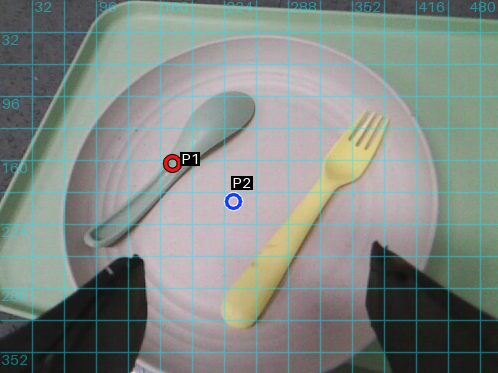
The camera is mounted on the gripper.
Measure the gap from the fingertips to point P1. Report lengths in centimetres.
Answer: 16.7 cm.
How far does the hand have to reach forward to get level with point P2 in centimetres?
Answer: 13.6 cm.
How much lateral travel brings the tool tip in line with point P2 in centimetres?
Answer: Left by 1.3 cm.
